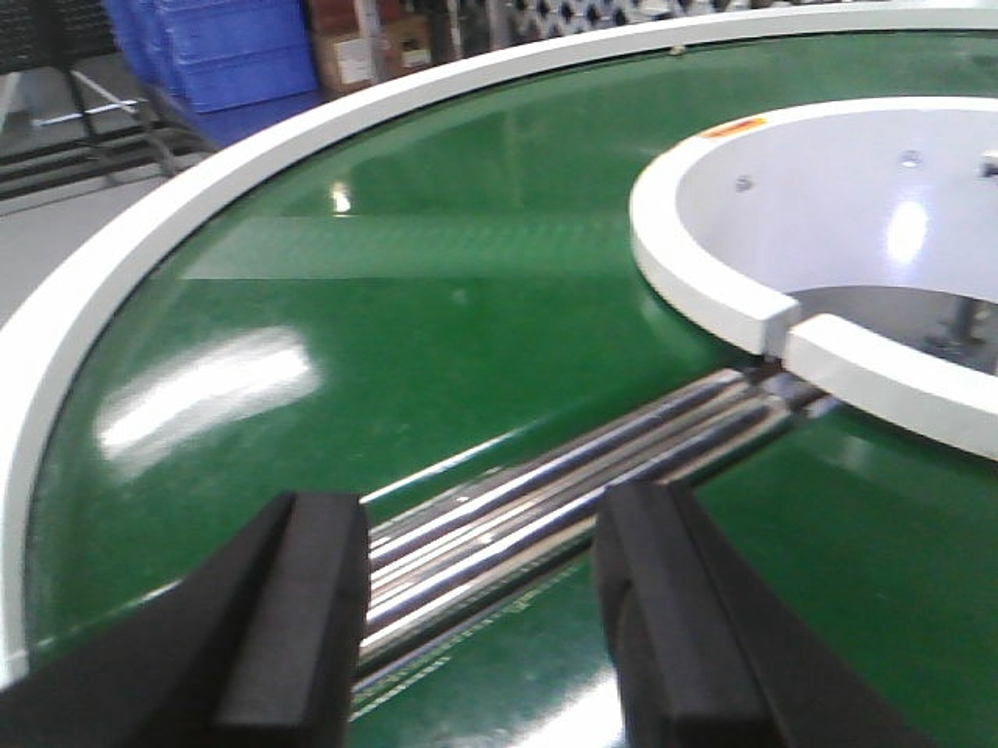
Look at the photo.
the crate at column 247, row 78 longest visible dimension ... 1.5 feet.
